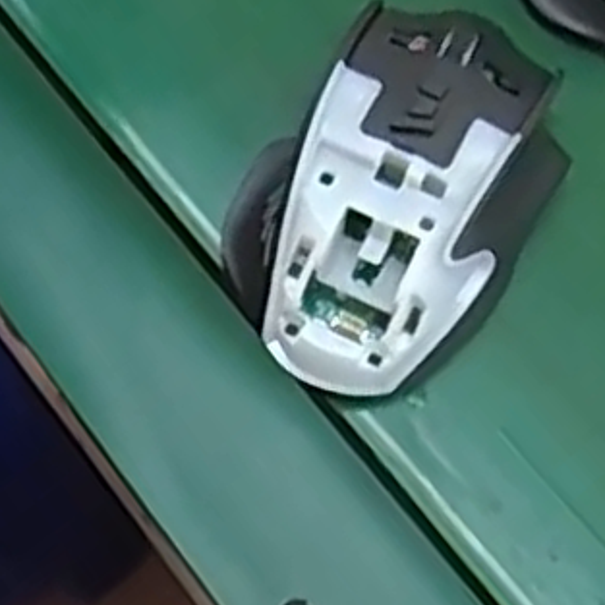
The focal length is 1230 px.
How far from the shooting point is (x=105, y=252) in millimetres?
336

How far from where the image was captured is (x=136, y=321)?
1.070 feet

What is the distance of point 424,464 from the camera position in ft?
1.057

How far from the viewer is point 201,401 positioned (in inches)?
12.39

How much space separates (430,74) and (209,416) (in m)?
0.106

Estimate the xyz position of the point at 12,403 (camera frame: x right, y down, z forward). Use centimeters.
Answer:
(-14.6, 5.0, 61.8)

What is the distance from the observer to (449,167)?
0.314 metres

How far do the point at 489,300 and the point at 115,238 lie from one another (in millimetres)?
103

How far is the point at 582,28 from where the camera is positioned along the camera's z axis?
1.212 ft

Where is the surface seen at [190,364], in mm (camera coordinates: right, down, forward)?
(-29, 16, 319)

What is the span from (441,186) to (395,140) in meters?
0.017

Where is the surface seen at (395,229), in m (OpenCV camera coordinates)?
(0.024, -0.019, 0.316)

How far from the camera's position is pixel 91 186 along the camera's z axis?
34.3cm

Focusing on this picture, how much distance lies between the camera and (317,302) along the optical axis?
13.03 inches

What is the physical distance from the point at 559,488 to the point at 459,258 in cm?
6.6

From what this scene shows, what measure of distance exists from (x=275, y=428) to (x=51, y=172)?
9.9 cm

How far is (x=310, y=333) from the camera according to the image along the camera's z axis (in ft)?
1.053
